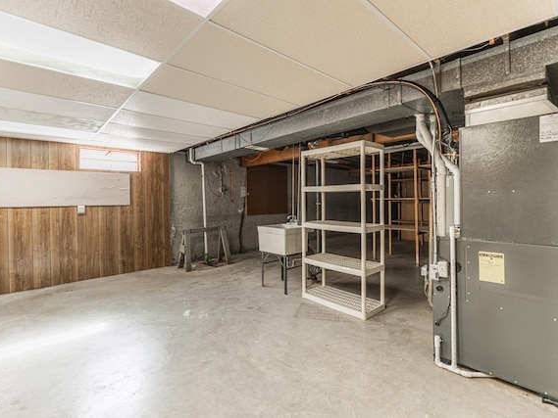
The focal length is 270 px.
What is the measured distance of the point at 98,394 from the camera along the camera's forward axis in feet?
5.96

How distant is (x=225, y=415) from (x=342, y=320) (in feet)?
4.85

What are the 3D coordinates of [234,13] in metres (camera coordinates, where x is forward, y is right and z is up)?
(1.41, -0.22, 1.01)

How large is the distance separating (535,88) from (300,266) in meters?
3.67

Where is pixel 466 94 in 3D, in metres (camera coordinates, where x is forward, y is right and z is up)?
(1.82, 1.30, 0.80)

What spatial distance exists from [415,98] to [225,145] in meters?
3.01

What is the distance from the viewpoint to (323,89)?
2356 mm

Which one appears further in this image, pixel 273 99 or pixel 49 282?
pixel 49 282

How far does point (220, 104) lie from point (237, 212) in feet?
12.6

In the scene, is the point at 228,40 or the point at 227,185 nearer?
the point at 228,40

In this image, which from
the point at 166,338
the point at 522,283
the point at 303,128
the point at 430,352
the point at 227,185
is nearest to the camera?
the point at 522,283

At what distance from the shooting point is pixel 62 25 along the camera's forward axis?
1.50m

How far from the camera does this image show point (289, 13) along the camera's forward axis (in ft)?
4.60

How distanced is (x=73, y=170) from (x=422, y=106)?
491cm

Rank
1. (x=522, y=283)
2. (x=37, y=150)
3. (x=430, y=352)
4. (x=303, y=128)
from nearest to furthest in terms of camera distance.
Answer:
(x=522, y=283)
(x=430, y=352)
(x=303, y=128)
(x=37, y=150)

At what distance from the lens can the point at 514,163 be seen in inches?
63.7

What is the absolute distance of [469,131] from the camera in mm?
1796

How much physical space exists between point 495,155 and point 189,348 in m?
2.69

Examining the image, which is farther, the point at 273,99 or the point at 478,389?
the point at 273,99

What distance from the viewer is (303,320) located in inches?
108

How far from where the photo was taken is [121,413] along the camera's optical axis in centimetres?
163

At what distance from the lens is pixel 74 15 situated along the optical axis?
4.65ft

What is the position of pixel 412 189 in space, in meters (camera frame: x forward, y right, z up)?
(7.48, 3.77, 0.55)
